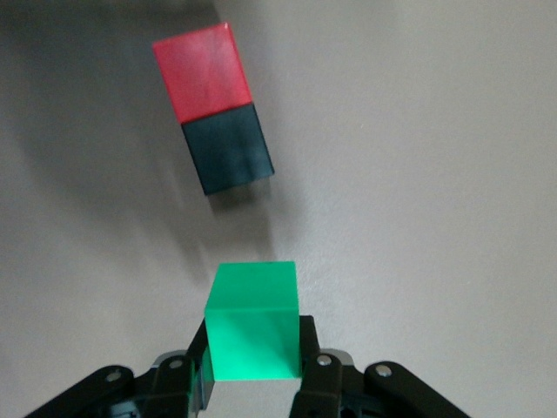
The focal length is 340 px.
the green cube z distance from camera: 12 cm
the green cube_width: 3 cm
